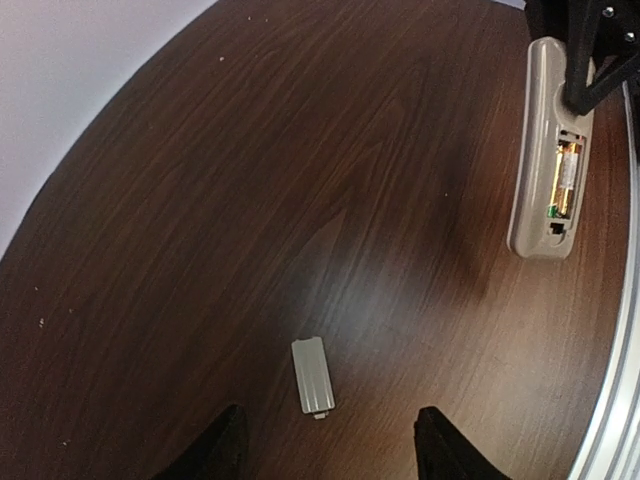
* **the spot at pixel <388, 451> distance from viewpoint:** 21.2 cm
* **closer to viewer the spot at pixel <88, 322> vs the spot at pixel <450, 49>:** the spot at pixel <88, 322>
* **the spot at pixel <243, 22> observed depth:** 44.3 cm
* **spatial distance the spot at pixel <497, 340> to the spot at pixel <243, 22>:** 55.1 cm
